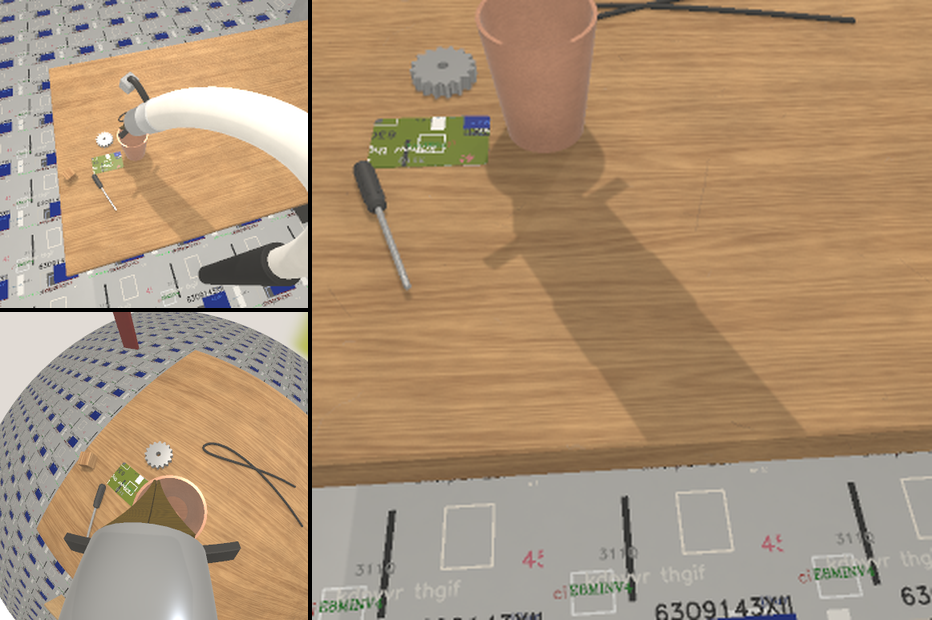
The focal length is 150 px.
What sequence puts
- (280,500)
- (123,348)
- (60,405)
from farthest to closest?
1. (123,348)
2. (60,405)
3. (280,500)

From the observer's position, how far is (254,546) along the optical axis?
0.188 m

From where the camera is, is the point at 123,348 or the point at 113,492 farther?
the point at 123,348

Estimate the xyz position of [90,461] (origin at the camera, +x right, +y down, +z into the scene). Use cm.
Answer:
(-12.4, -0.8, 26.5)

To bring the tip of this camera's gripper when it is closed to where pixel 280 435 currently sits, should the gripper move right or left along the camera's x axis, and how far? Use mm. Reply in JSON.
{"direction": "right", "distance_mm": 283}

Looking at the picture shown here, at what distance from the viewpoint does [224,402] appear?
0.282m

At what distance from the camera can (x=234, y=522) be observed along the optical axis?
0.689 ft

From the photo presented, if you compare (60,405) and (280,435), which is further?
(60,405)

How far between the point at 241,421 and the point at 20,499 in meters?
2.331

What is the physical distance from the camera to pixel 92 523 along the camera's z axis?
0.819ft

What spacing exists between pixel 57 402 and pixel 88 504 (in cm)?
220.8

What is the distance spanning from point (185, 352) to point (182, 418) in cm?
206.2

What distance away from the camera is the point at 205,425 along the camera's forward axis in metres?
0.272

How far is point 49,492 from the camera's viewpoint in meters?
1.280

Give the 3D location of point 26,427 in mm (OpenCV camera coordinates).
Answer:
(-2158, -639, 1739)

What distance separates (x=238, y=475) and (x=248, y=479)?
25 mm

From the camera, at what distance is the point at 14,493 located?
4.578 feet

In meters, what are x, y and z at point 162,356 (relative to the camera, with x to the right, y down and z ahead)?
(0.080, -1.532, 1.636)

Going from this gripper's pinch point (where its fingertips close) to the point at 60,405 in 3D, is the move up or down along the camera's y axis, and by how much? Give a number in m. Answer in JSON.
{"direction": "up", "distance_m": 0.867}

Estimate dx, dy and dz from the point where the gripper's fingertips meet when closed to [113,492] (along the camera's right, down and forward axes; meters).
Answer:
(-0.079, 0.032, 0.119)

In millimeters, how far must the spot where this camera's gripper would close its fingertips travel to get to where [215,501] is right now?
139

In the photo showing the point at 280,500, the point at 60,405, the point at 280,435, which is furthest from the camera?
the point at 60,405

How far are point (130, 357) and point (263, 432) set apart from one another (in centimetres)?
221.9

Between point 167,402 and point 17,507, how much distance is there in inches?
90.16

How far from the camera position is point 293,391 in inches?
46.53

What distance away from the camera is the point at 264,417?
0.841 feet
